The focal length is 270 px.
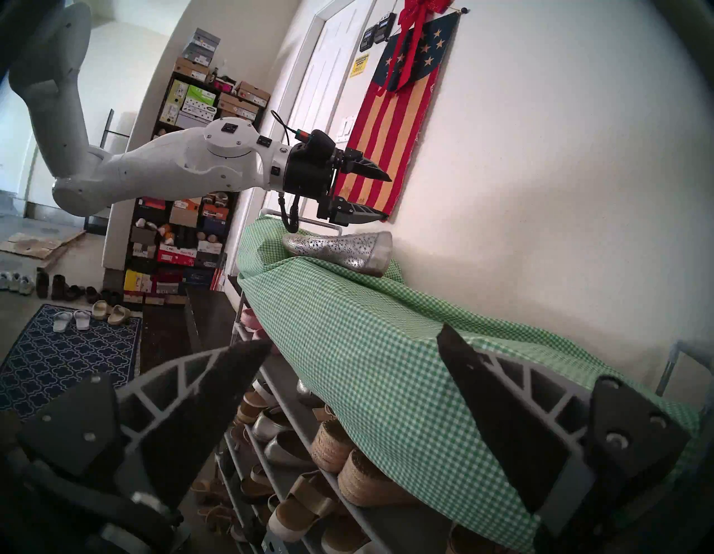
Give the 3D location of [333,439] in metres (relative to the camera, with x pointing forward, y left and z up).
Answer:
(0.375, 0.029, -0.244)

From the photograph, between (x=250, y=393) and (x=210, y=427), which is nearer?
(x=210, y=427)

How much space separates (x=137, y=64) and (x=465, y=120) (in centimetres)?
499.4

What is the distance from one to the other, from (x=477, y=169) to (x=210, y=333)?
4.597ft

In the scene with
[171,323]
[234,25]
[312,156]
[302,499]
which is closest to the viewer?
[312,156]

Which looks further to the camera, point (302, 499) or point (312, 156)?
point (302, 499)

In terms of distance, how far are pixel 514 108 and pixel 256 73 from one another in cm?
235.4

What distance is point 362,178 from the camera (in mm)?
922

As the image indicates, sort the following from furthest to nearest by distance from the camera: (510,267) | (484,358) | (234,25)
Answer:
(234,25)
(510,267)
(484,358)

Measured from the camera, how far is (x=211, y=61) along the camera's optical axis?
73.75 inches

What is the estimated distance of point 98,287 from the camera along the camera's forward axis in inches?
80.76

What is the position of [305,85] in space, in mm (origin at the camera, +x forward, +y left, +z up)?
(1758, 332, 1281)

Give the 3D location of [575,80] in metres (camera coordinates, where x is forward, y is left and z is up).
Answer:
(0.437, -0.455, 0.389)

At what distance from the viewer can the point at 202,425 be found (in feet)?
0.23

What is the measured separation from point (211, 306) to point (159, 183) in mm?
1519

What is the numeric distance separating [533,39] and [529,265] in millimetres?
555

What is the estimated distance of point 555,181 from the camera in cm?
46.6

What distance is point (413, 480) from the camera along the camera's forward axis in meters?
0.23

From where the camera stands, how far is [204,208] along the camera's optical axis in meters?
2.05

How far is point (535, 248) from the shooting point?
48.2 cm

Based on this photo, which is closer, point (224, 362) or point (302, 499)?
point (224, 362)

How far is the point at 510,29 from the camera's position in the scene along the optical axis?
0.56m

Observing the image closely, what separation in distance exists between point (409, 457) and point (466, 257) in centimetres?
46.0
